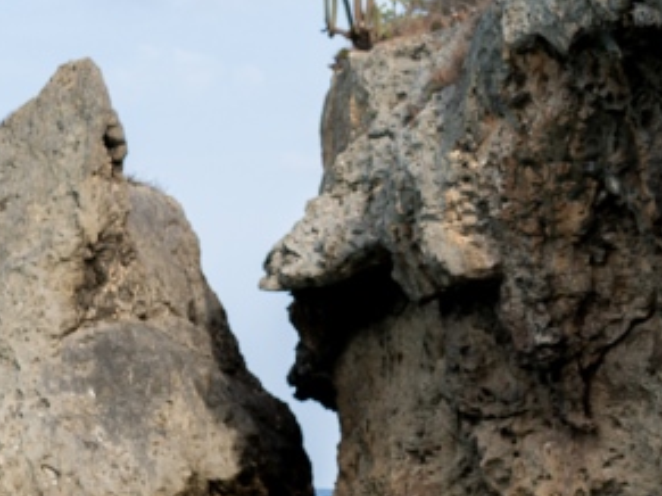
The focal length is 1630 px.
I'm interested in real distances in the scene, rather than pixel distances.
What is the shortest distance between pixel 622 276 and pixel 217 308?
323 inches

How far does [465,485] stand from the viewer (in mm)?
19748

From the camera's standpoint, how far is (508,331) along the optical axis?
1803 centimetres

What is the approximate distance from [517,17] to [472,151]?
6.11 feet

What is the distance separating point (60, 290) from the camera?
2130 cm

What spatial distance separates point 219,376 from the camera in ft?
72.5

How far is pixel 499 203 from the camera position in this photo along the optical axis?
55.5ft

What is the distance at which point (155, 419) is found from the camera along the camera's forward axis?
20.8 metres

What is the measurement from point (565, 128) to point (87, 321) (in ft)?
25.9

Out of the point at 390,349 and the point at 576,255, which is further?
the point at 390,349

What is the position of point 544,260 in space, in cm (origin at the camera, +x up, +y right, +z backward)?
(-13, 225, -1710)

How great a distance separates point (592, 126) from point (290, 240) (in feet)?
16.8

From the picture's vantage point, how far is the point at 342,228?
1947 cm

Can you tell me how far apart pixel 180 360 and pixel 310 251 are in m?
2.80

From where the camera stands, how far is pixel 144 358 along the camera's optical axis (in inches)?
836

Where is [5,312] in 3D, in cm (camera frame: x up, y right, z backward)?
(-83, -405, -2120)

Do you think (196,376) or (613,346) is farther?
(196,376)

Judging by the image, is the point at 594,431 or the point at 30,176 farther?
the point at 30,176

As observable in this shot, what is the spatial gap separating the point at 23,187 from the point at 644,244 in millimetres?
8726

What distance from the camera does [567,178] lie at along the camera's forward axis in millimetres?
16632

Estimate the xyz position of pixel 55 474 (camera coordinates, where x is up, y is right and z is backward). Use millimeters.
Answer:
(-2756, -3311, -20295)
